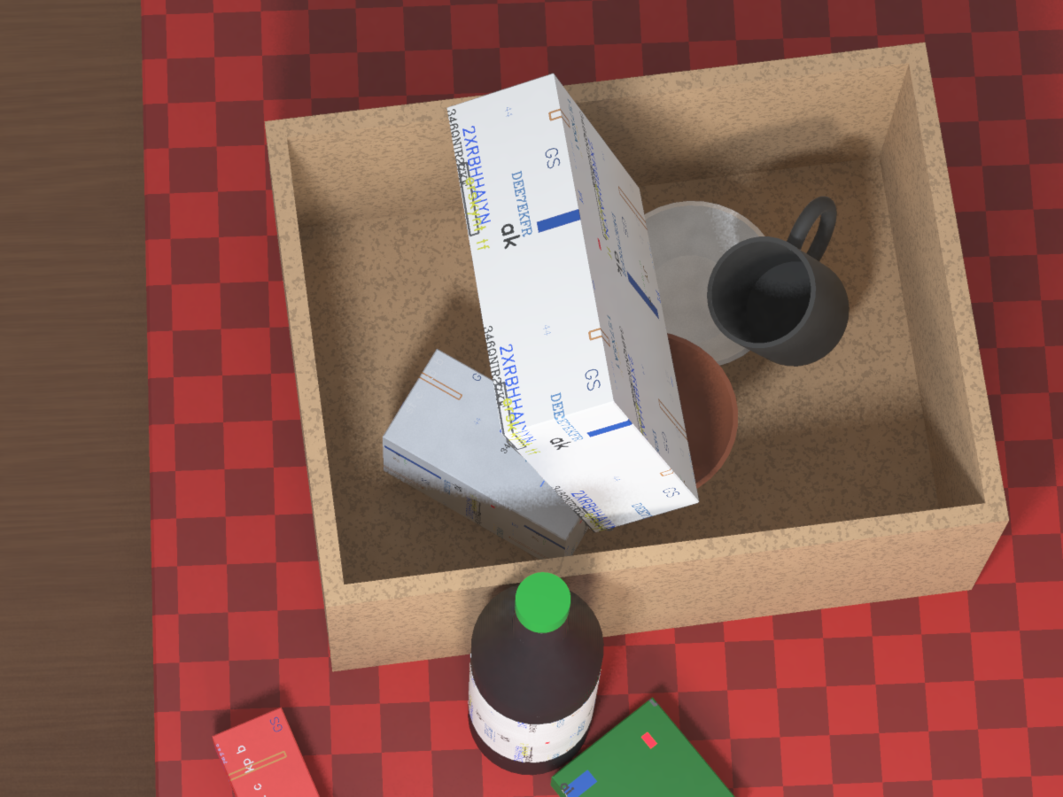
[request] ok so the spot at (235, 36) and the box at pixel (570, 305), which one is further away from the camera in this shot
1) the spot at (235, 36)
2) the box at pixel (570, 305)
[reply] 1
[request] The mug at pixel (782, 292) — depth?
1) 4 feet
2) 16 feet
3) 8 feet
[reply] 3
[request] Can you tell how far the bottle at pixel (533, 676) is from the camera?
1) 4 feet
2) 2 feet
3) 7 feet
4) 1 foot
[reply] 3
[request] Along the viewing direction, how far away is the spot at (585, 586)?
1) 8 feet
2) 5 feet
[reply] 1
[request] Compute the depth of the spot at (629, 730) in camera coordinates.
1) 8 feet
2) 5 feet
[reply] 1
